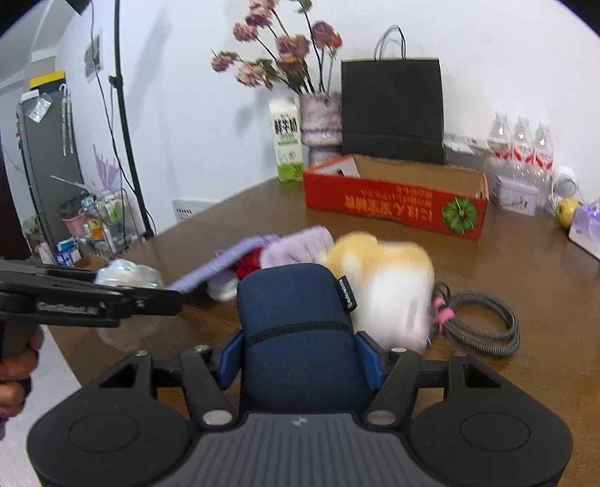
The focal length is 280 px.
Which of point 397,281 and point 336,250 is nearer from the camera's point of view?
point 397,281

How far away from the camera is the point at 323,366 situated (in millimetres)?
112

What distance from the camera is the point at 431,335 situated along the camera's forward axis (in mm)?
218

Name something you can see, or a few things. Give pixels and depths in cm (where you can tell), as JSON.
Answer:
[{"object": "coiled grey cable", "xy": [480, 322]}, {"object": "yellow-and-white plush toy", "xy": [386, 277], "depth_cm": 18.5}, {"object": "navy zip pouch", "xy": [296, 318], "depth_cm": 13.1}]

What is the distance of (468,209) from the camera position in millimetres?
352

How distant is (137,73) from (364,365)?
1.647 meters

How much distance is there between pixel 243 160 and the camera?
968 mm

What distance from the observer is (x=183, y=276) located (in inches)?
13.92

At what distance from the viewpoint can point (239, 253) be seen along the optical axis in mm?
292

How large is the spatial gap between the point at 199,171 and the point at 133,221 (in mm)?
858

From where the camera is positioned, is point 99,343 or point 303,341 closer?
point 303,341

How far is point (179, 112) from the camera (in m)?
1.000

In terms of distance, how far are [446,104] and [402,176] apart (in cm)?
25.1

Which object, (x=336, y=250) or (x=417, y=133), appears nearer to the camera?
(x=336, y=250)

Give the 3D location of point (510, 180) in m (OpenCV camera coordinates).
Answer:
(0.486, -0.209, 0.486)

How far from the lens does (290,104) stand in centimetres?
64.3

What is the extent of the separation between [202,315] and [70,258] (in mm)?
2455

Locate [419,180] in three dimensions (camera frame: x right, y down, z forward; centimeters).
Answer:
(27.3, -20.6, 57.8)
